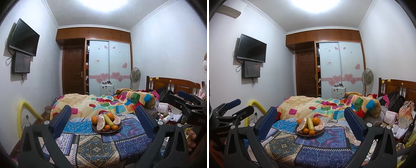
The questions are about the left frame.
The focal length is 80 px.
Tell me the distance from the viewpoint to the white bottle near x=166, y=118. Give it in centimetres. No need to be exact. 61 cm, roughly.
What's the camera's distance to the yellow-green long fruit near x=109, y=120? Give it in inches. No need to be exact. That's 18 in.
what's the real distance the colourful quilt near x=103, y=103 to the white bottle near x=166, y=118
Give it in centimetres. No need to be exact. Roughly 82 cm in a straight line.
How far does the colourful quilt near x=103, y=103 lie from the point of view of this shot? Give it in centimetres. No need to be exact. 102 cm from the camera.
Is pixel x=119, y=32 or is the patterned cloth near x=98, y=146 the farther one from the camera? That would be pixel x=119, y=32.
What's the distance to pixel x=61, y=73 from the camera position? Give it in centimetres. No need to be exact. Roughly 266 cm from the viewpoint.
